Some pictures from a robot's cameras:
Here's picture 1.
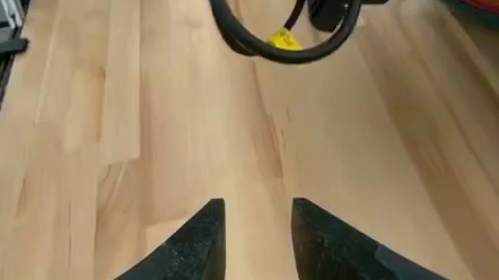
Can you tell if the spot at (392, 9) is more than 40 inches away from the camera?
nope
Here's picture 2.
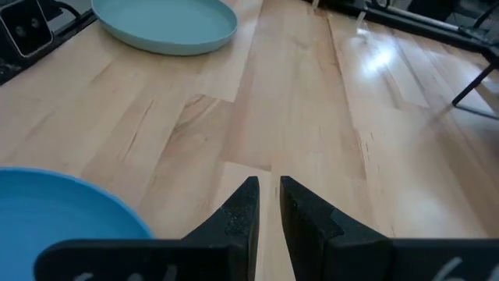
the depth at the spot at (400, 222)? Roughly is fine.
8 inches
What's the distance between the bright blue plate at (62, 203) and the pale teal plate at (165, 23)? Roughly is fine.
11 inches
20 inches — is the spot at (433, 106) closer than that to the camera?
yep
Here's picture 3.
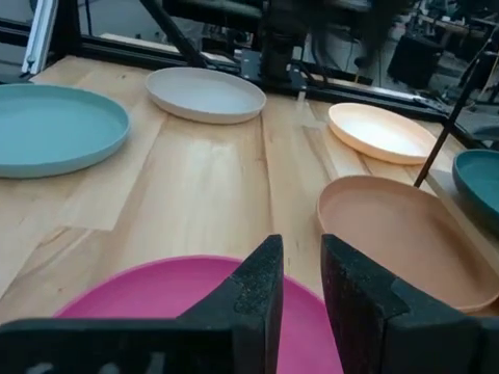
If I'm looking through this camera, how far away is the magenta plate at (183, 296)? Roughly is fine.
10 inches
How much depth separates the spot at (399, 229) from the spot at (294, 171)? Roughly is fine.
2 inches
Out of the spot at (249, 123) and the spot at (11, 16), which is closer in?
the spot at (249, 123)
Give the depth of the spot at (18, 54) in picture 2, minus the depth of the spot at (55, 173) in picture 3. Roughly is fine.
-4 inches
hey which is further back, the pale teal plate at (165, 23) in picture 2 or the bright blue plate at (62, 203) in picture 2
the pale teal plate
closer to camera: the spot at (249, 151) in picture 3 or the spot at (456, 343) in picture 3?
the spot at (456, 343) in picture 3
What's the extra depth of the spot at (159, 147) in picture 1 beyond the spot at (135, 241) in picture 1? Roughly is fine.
2 inches
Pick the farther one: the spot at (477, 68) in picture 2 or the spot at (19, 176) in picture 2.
the spot at (477, 68) in picture 2
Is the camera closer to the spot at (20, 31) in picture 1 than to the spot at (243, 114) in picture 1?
nope
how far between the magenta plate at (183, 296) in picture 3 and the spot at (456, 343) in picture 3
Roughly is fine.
9 inches
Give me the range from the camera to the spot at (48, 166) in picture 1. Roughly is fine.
15 inches
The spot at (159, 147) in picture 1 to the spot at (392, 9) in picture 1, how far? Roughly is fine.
12 inches
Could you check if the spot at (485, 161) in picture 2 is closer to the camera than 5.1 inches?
nope
